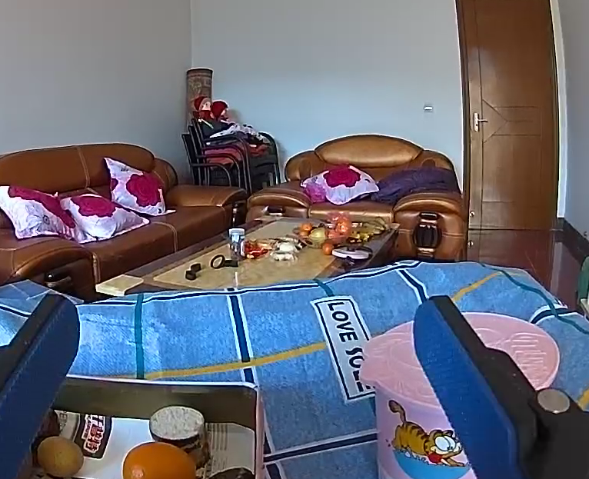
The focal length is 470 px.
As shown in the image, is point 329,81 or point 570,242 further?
point 329,81

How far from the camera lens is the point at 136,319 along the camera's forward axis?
352 millimetres

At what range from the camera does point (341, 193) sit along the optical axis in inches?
132.11

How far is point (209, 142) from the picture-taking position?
12.956 ft

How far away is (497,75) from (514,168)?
0.832m

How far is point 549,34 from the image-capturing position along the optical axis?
137.90 inches

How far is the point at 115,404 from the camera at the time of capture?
282 millimetres

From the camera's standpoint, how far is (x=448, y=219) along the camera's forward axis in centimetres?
304.8

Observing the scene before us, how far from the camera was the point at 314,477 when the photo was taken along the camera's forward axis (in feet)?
0.847

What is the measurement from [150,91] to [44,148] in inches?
51.57

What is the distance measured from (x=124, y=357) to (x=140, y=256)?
217.0 cm

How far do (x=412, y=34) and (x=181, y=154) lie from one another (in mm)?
2397

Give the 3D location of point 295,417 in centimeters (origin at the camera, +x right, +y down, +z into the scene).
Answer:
(0.3, 12.2, 30.6)

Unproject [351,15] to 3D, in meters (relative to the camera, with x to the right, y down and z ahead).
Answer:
(0.560, -2.004, 3.935)

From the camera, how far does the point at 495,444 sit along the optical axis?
7.7 cm

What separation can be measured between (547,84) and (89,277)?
3.892 meters

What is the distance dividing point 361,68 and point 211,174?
1642 mm

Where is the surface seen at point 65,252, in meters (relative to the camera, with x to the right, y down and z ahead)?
(-1.019, 0.083, 1.953)

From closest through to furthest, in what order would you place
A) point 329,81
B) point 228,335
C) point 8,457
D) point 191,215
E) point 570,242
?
1. point 8,457
2. point 228,335
3. point 191,215
4. point 570,242
5. point 329,81

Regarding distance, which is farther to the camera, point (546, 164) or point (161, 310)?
point (546, 164)

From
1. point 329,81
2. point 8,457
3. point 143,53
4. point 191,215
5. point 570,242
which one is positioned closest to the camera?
point 8,457

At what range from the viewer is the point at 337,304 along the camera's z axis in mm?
381

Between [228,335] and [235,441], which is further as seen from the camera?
[228,335]
